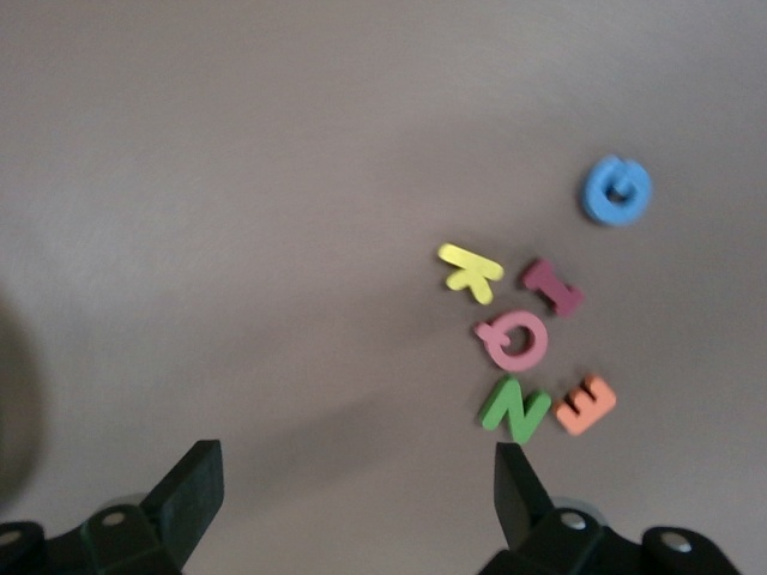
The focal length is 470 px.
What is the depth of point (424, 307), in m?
0.246
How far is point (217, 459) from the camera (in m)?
0.148
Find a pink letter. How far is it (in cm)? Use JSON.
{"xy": [494, 334], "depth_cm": 24.3}
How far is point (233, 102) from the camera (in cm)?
21.8
